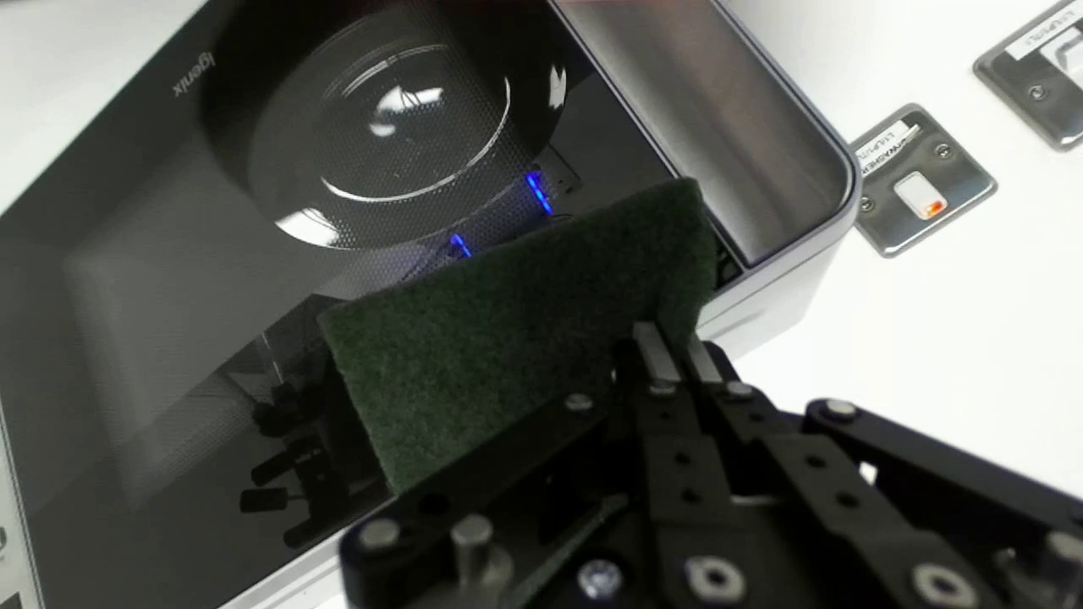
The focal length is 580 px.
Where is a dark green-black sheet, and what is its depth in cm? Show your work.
Position in the image: (515, 338)
Endpoints: (353, 407), (716, 244)
Size in pixels = √((716 − 353)² + (407 − 244)²) = 398 px
Physical size ≈ 11.6 cm
Distance from the camera = focal length × physical size / size in pixels = 580 × 11.6 / 398 = 16.9 cm
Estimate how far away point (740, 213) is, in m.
0.17
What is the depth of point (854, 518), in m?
0.08
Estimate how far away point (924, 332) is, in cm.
39.1
